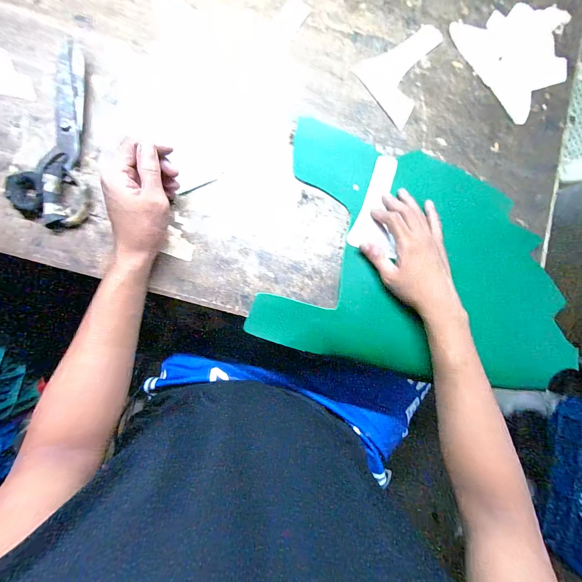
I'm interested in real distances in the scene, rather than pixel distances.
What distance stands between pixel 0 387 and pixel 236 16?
881 mm

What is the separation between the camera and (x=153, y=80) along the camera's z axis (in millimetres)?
410

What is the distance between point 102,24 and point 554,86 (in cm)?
64.4

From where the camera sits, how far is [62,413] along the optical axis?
327 millimetres

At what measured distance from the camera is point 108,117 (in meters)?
0.399

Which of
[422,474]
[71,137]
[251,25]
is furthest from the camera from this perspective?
[422,474]

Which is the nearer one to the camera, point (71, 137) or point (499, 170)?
point (71, 137)

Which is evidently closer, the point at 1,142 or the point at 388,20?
the point at 1,142

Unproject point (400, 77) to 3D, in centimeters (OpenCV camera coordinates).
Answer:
(15.9, -31.1, 44.3)

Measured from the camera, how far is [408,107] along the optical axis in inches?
17.16

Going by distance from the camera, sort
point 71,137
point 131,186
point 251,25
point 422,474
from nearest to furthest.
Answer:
point 131,186 < point 71,137 < point 251,25 < point 422,474

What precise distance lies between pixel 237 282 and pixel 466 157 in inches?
14.84

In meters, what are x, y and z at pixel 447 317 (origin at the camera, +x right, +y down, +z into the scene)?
(0.191, 0.033, 0.371)

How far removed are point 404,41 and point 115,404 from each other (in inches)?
24.91

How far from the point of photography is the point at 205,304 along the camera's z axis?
0.397 metres

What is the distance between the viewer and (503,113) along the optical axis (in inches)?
17.73

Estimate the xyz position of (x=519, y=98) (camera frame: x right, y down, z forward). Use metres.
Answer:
(0.341, -0.288, 0.454)

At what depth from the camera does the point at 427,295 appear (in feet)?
1.230

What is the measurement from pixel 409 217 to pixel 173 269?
31.4cm

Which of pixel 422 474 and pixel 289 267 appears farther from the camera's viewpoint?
pixel 422 474

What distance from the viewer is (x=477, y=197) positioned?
17.80 inches

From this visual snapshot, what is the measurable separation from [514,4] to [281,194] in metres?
0.467

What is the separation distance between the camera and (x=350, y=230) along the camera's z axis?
0.423 m
